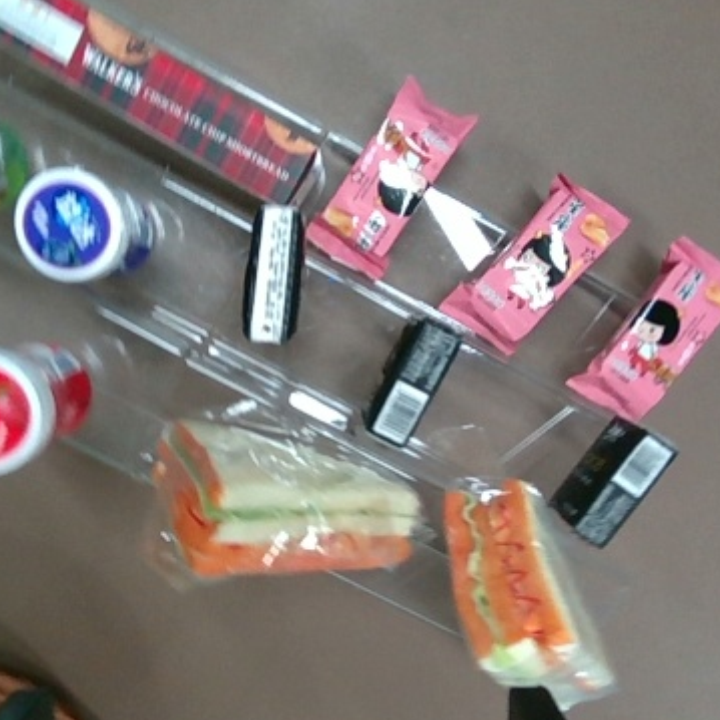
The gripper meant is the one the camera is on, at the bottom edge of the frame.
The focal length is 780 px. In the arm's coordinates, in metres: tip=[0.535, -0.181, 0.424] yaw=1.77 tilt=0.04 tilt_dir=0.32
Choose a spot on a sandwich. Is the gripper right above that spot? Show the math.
Sandwich: at (259, 504)
Where the gripper would land: (319, 442)
Offset right in the image ≈ -0.025 m
Offset up in the image ≈ -0.010 m
Image right, in the arm's axes = (cos(yaw), sin(yaw)) = (cos(1.77), sin(1.77)) = (-0.198, 0.980)
Image up, in the arm's axes = (-sin(yaw), cos(yaw)) = (-0.980, -0.198)
Move = offset right × image right + offset up × image up = -0.025 × (-0.198, 0.980) + (-0.010) × (-0.980, -0.198) = (0.015, -0.023) m
Goal = tip + move = (0.535, -0.181) + (0.015, -0.023) = (0.550, -0.204) m
Length of the move = √(0.015² + (-0.023)²) = 0.027 m
Lined up (within 0.02 m)? 0.027 ≥ 0.02, so no
